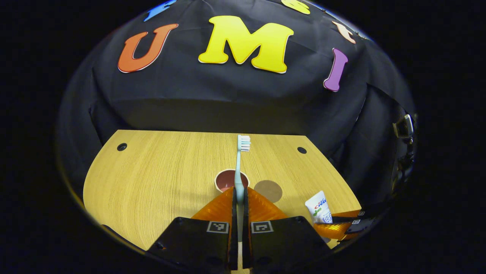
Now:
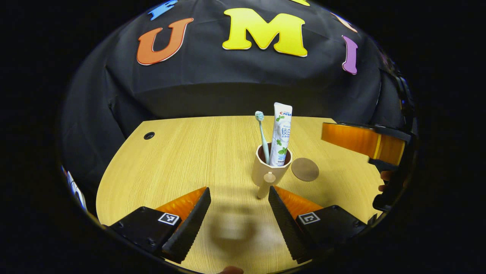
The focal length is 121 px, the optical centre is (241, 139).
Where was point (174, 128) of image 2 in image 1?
[146, 141]
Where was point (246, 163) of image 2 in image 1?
[209, 184]
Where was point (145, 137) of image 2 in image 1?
[118, 147]
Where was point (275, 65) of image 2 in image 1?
[250, 82]
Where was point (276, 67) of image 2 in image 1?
[251, 84]
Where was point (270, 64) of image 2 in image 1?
[244, 81]
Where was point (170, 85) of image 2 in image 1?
[145, 97]
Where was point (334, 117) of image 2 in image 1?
[308, 134]
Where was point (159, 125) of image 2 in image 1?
[131, 136]
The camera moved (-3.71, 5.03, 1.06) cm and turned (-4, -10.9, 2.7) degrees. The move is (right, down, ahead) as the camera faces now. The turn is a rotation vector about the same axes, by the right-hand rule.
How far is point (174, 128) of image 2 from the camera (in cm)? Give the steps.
Match in image 1: (146, 141)
Lens distortion: too large to triangulate
Depth by eye: about 44.9 cm
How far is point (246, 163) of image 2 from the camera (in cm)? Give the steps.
Match in image 1: (209, 184)
Lens distortion: too large to triangulate
Depth by eye: about 32.4 cm
